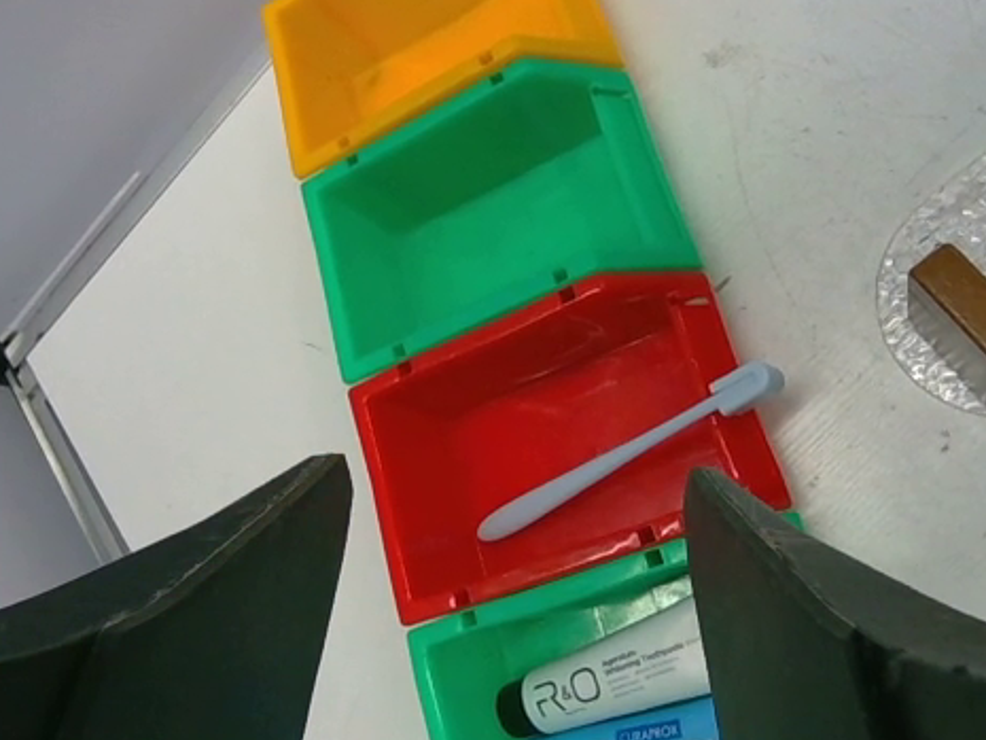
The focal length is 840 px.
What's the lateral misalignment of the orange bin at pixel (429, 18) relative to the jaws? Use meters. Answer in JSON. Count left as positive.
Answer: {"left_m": 0.070}
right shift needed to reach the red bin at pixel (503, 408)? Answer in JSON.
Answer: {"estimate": false}
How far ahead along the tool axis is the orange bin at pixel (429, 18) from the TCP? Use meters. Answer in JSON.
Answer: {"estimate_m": 0.419}
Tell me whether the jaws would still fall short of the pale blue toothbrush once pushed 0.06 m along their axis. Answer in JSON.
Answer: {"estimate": true}
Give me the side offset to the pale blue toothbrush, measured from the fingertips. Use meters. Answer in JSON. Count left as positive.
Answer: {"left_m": -0.045}
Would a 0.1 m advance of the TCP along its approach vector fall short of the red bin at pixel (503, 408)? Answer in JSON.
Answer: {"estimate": true}
